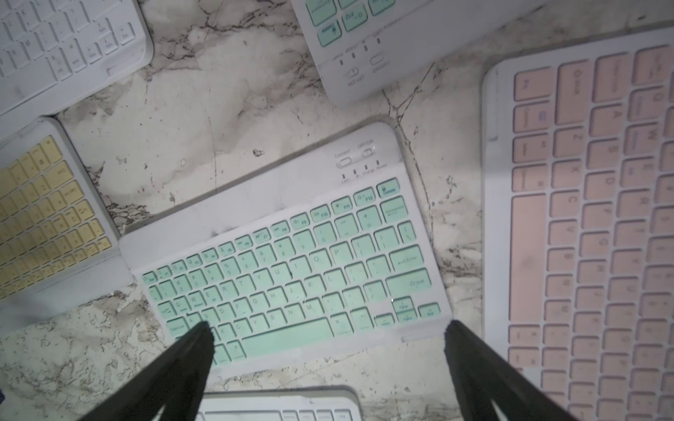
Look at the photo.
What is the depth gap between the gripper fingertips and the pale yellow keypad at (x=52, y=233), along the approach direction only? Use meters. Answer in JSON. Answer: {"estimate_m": 0.127}
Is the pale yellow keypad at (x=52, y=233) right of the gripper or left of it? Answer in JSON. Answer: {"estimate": "left"}
